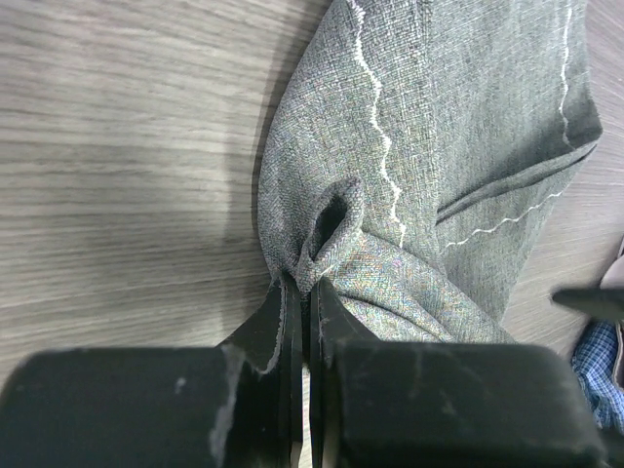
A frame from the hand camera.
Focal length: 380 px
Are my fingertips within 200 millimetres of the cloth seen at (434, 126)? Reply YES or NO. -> YES.
